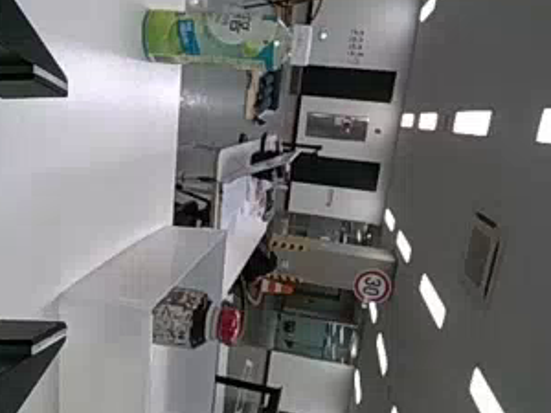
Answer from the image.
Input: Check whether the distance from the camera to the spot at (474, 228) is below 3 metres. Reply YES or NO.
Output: NO.
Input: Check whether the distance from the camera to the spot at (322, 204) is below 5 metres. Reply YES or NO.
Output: NO.
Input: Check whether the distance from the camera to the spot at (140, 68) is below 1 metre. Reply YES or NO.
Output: YES.
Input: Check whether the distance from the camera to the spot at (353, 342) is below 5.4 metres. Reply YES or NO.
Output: NO.
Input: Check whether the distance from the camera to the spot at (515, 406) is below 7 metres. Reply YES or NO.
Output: YES.
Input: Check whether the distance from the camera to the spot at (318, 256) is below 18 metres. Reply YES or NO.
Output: YES.
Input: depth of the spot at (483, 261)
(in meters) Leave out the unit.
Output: 4.15
